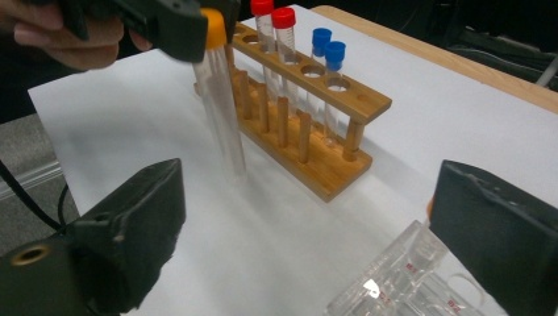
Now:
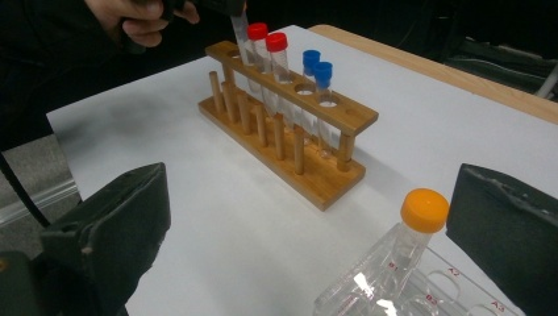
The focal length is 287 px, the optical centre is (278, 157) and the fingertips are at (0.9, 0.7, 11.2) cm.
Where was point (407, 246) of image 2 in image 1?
[426, 246]
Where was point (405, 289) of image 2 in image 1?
[422, 292]
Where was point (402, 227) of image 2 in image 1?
[422, 225]
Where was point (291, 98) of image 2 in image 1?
[297, 80]
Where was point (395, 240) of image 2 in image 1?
[413, 239]
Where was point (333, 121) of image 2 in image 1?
[343, 107]
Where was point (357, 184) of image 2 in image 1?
[363, 175]
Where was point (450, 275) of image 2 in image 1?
[471, 279]
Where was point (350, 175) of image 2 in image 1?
[357, 165]
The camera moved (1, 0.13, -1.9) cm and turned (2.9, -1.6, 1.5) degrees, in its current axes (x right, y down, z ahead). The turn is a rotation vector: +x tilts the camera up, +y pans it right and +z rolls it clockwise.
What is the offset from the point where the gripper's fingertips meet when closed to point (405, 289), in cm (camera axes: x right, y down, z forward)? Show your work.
In image 1: (422, 292)
Lens distortion: small
Corrected for the turn = (422, 292) rotated by (-2.9, 1.6, -1.5) degrees = (440, 308)
Shift in x = 440 - 405 = 35 px
Pixels from centre = 440 - 278 = 162 px
Depth = (focal length × move right - pixels from centre × move ahead) / shift = (287 × 1 - 162 × (-1.9)) / 35 = (287 - (-307.8)) / 35 = 594.8 / 35 = 17.0 cm
Right of the camera = (x - centre x) × depth / focal length = (405 - 278) × 17.0 / 287 = 7.5 cm
Down from the camera = (y - centre y) × depth / focal length = (289 - 157) × 17.0 / 287 = 7.8 cm
Offset = (right, down, depth) - fingertips = (7.5, 7.8, 17.0) - (0.9, 0.7, 11.2) = (6.6, 7.1, 5.8) cm
Would closing now pinch that exact spot? no
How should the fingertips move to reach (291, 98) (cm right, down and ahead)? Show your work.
In image 1: (297, 80)
Lens distortion: small
Corrected for the turn = (297, 80) rotated by (-2.9, 1.6, -1.5) degrees = (303, 95)
Shift in x = 303 - 291 = 12 px
Pixels from centre = 303 - 278 = 25 px
Depth = (focal length × move right - pixels from centre × move ahead) / shift = (287 × 1 - 25 × (-1.9)) / 12 = (287 - (-47.5)) / 12 = 334.5 / 12 = 27.9 cm
Right of the camera = (x - centre x) × depth / focal length = (291 - 278) × 27.9 / 287 = 1.3 cm
Down from the camera = (y - centre y) × depth / focal length = (98 - 157) × 27.9 / 287 = -5.7 cm
Offset = (right, down, depth) - fingertips = (1.3, -5.7, 27.9) - (0.9, 0.7, 11.2) = (0.4, -6.4, 16.7) cm
Would closing now pinch that exact spot? no
